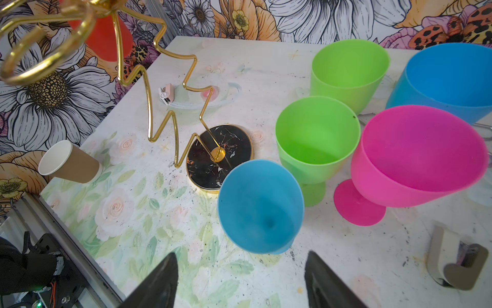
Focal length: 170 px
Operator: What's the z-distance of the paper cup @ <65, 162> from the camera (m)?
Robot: 0.392m
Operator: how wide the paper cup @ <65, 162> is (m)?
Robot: 0.078m
